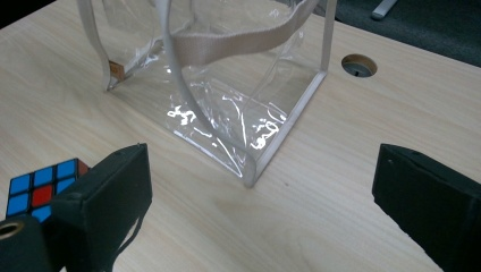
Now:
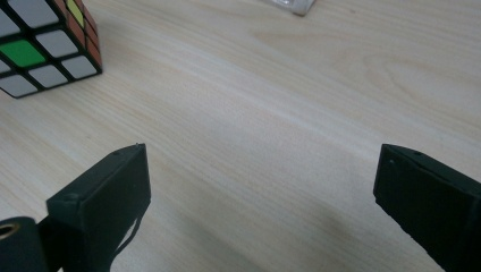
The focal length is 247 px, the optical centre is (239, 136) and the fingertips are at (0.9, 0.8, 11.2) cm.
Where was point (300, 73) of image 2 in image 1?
[241, 242]
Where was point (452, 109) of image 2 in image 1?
out of view
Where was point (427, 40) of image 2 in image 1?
[332, 216]
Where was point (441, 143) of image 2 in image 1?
out of view
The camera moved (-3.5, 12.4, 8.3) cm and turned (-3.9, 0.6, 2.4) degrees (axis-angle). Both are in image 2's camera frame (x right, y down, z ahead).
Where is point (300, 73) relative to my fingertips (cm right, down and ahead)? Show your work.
Match in image 1: (241, 242)
Lens distortion: small
With the camera's turn undone = (241, 242) rotated by (3.9, -0.6, -2.4) degrees = (242, 223)
Parallax in y = 223 − 73 = 150 px
Pixels from centre = 223 − 136 = 87 px
Depth = (focal length × move down − pixels from centre × move ahead) ÷ parallax = (247 × 12.4 − 87 × 8.3) ÷ 150 = (3062.8 − 722.1) ÷ 150 = 2340.7 ÷ 150 = 15.6 cm
Right of the camera = (x − centre x) × depth ÷ focal length = (300 − 239) × 15.6 ÷ 247 = 3.9 cm
Down from the camera = (y − centre y) × depth ÷ focal length = (73 − 136) × 15.6 ÷ 247 = -4.0 cm
Offset = (right, down, depth) − fingertips = (3.9, -4.0, 15.6) − (0.9, 0.8, 11.2) = (3.0, -4.8, 4.4) cm
Would closing now pinch that exact spot? no
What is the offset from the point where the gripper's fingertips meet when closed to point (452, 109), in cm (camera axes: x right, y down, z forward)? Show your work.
Match in image 1: out of view, so can't triangulate
Estimated depth ≈ 13.9 cm
Right of the camera = (x − centre x) × depth ÷ focal length = (452 − 239) × 13.9 ÷ 247 = 12.0 cm
Down from the camera = (y − centre y) × depth ÷ focal length = (109 − 136) × 13.9 ÷ 247 = -1.5 cm
Offset = (right, down, depth) − fingertips = (12.0, -1.5, 13.9) − (0.9, 0.8, 11.2) = (11.1, -2.3, 2.7) cm
Would closing now pinch that exact spot? no
